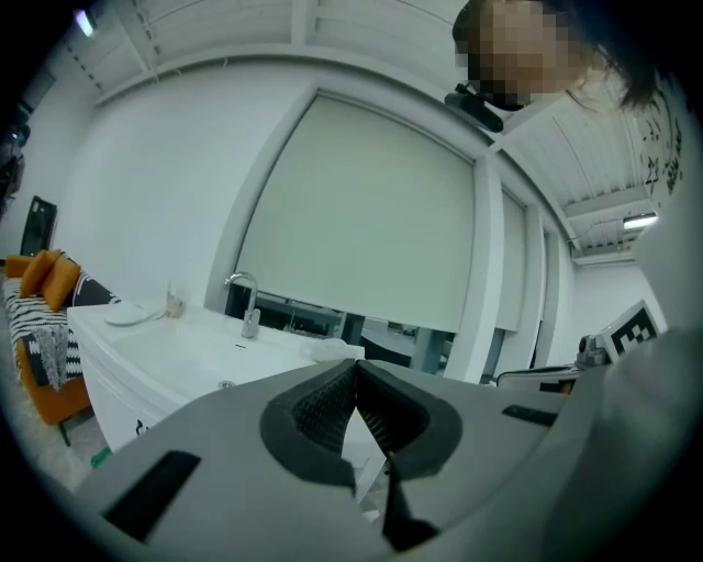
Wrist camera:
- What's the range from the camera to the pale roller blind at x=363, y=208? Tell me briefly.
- The distance from the camera to the pale roller blind at x=363, y=208 is 951 millimeters.
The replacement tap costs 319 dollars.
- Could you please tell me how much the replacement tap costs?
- The replacement tap costs 319 dollars.
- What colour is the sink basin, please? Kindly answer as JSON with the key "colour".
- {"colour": "white"}
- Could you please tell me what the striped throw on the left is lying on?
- An orange sofa
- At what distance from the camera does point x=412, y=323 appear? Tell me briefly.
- The estimated depth of point x=412, y=323 from the camera is 1001 millimeters.
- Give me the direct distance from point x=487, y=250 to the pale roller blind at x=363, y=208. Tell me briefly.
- The pale roller blind at x=363, y=208 lies at a distance from point x=487, y=250 of about 962 millimeters.
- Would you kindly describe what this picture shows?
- A fisheye view past a gripper's dark jaws shows a bright white room with a sink, large windows with blinds, some furniture to the left, and a person at the upper right whose face is blurred.
